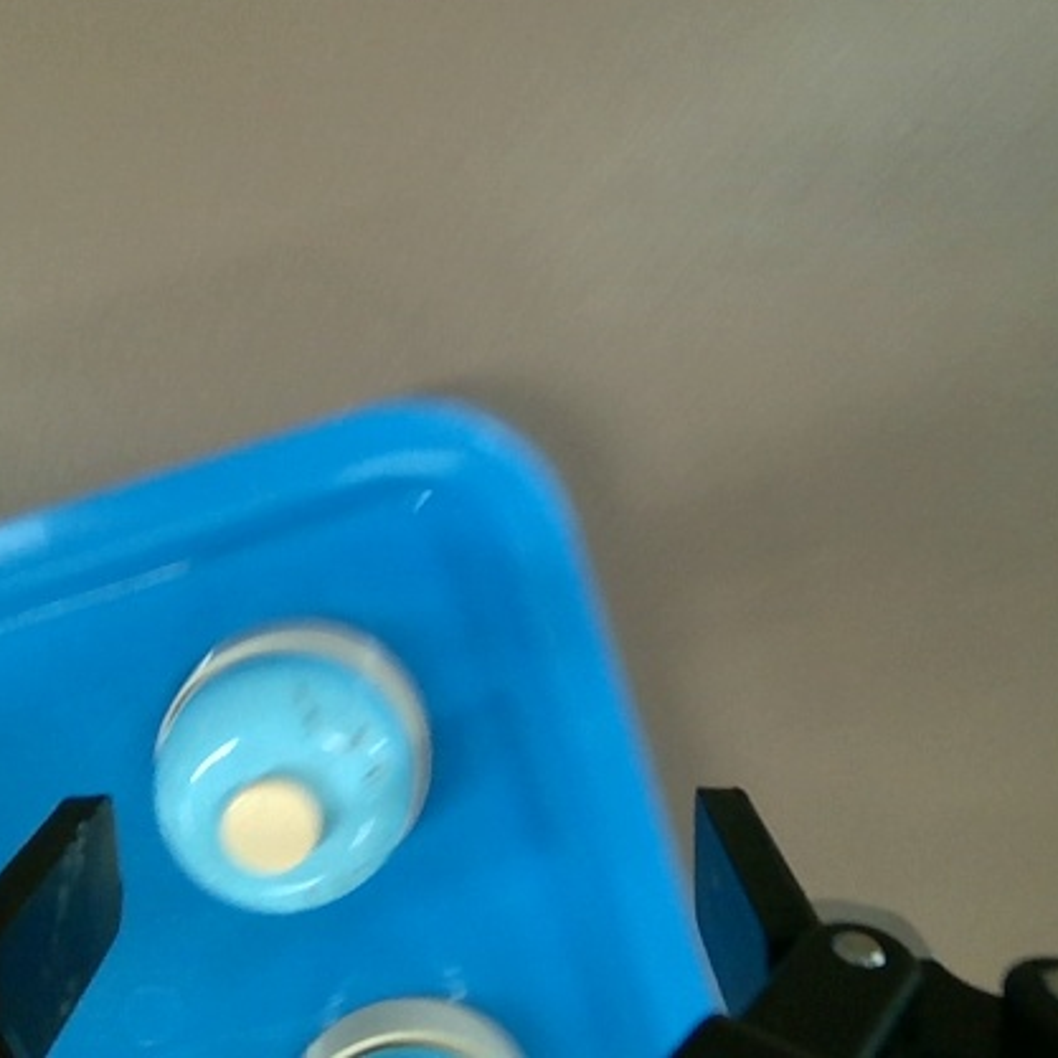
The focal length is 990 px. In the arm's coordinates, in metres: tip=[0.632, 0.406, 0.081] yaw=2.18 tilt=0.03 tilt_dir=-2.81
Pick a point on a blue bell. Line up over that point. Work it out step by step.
Blue bell: pixel (287, 772)
Where the gripper would land: (420, 670)
Offset right in the image: about -0.027 m
Offset up in the image: about -0.011 m
Image right, in the arm's axes = (cos(yaw), sin(yaw)) = (cos(2.18), sin(2.18)) = (-0.572, 0.820)
Image up, in the arm's axes = (-sin(yaw), cos(yaw)) = (-0.820, -0.572)
Move = offset right * image right + offset up * image up = -0.027 * (-0.572, 0.820) + (-0.011) * (-0.820, -0.572) = (0.024, -0.016) m
New position = tip + move = (0.632, 0.406) + (0.024, -0.016) = (0.656, 0.390) m
Length of the move = sqrt(0.024^2 + (-0.016)^2) = 0.029 m
Lined up before the move (within 0.02 m)? 0.029 >= 0.02, so no
